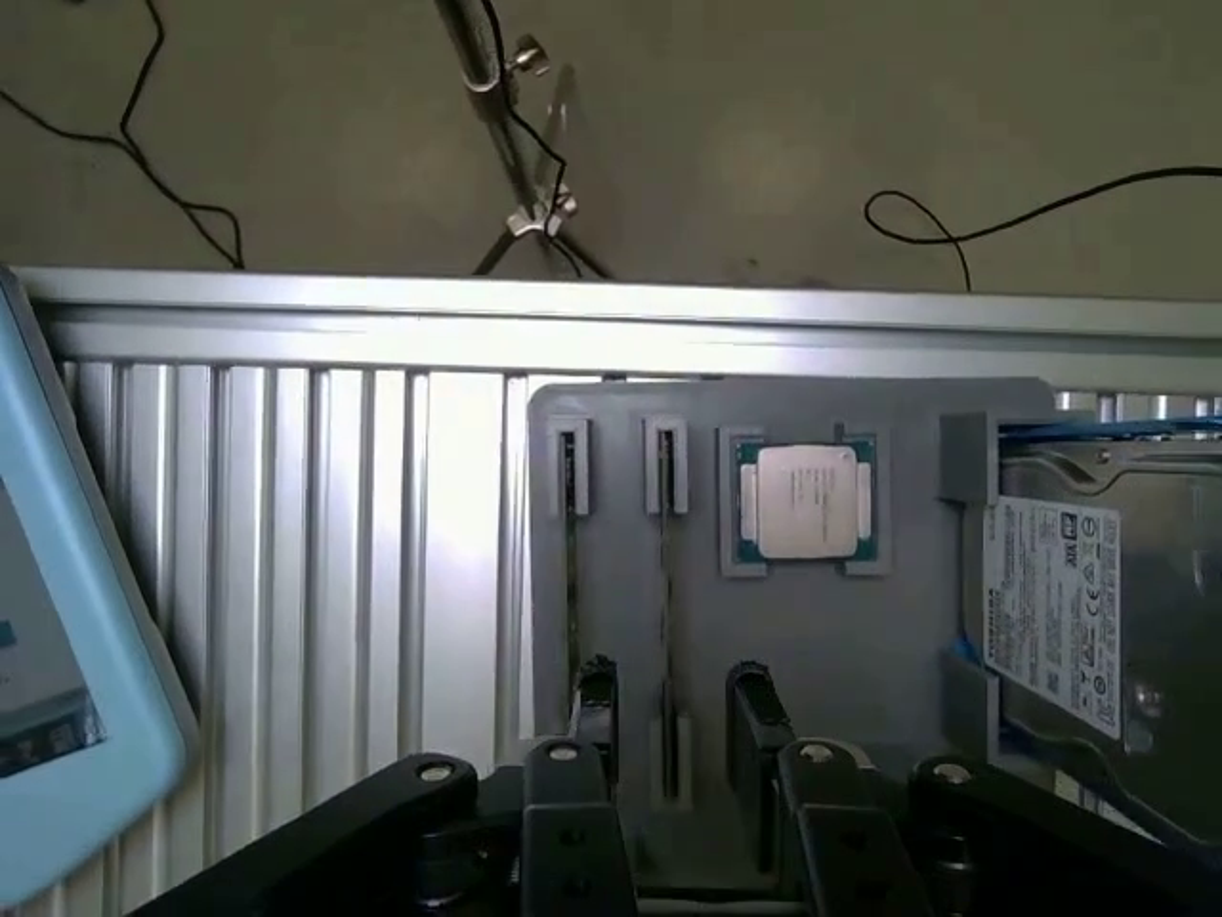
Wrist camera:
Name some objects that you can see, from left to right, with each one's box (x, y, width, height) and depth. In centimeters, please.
- light blue tablet device: [0, 267, 197, 642]; 26.5 cm
- black cable: [0, 0, 246, 269]; 112.7 cm
- metal tripod stand: [435, 0, 176, 279]; 47.0 cm
- gray plastic tray: [529, 378, 525, 508]; 29.4 cm
- metal hard drive: [968, 437, 254, 411]; 20.3 cm

